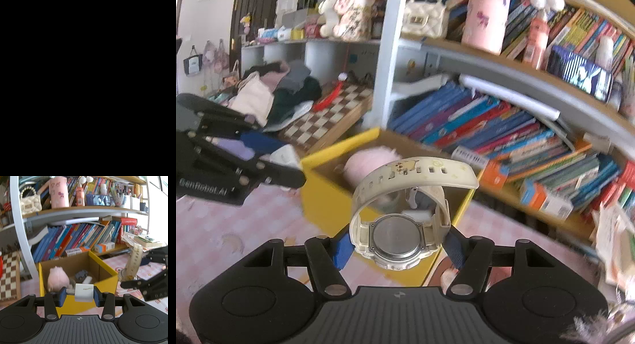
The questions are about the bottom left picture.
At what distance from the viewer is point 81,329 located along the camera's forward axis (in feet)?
0.151

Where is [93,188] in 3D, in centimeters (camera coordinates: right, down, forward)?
(6.0, -44.2, 47.1)

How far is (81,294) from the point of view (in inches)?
5.09

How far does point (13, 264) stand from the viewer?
0.381 meters

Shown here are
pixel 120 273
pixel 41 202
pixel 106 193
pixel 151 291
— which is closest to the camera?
pixel 151 291

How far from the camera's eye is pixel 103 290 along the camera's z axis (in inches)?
11.10

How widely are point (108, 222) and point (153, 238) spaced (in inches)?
14.32

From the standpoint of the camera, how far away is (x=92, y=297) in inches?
5.02

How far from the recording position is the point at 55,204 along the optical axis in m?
0.376

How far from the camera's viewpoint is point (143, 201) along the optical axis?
0.615 meters

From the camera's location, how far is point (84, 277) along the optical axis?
40.4 cm

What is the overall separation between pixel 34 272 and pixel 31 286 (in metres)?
0.078

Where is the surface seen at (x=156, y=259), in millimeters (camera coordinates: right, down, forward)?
(161, -3, 169)

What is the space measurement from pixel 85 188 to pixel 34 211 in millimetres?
318

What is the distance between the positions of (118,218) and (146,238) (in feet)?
0.914

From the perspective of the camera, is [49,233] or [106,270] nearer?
[106,270]

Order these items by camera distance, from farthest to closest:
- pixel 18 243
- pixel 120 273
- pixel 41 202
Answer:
pixel 18 243, pixel 41 202, pixel 120 273

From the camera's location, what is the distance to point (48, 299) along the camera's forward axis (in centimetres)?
8.2

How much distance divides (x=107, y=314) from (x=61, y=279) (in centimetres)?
26.3

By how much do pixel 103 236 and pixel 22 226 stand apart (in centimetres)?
50.5

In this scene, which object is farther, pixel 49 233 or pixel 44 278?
pixel 49 233

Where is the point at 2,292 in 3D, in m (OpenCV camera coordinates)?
(-0.350, 0.136, 0.288)

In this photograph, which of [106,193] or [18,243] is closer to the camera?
[106,193]
